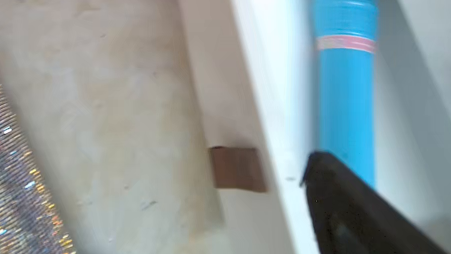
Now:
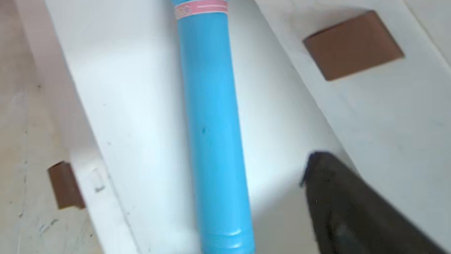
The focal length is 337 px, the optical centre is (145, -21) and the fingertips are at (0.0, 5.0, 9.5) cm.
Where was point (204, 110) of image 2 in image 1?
[346, 137]
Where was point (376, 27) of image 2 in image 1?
out of view
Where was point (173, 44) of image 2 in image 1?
[310, 68]
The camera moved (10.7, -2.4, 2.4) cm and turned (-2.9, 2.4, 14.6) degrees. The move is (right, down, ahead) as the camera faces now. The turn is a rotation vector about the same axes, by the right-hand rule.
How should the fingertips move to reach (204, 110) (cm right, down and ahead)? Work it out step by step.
Same point in image 1: (346, 137)
Lens distortion: small
Corrected for the turn = (346, 137) rotated by (2.9, -2.4, -14.6) degrees = (354, 62)
Disparity in x = 354 - 204 = 150 px
Pixels from centre = 354 - 145 = 209 px
Depth = (focal length * move right - pixels from centre * move ahead) / disparity = (337 * 10.7 - 209 * 2.4) / 150 = (3605.9 - 501.6) / 150 = 3104.3 / 150 = 20.7 cm
Right of the camera: about 3.6 cm
Down from the camera: about 7.5 cm
From the fingertips = (right, down, depth) - fingertips = (3.6, 7.5, 20.7) - (0.0, 5.0, 9.5) = (3.6, 2.5, 11.2) cm
Would closing now pinch that exact spot? no
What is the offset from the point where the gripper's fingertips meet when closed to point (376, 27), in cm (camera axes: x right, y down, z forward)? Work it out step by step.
Same point in image 1: out of view, so can't triangulate
Estimated depth: about 13.5 cm
Right of the camera = (x - centre x) * depth / focal length = (376 - 145) * 13.5 / 337 = 9.3 cm
Down from the camera = (y - centre y) * depth / focal length = (27 - (-21)) * 13.5 / 337 = 1.9 cm
From the fingertips = (right, down, depth) - fingertips = (9.3, 1.9, 13.5) - (0.0, 5.0, 9.5) = (9.3, -3.1, 4.0) cm
Would closing now pinch that exact spot? no
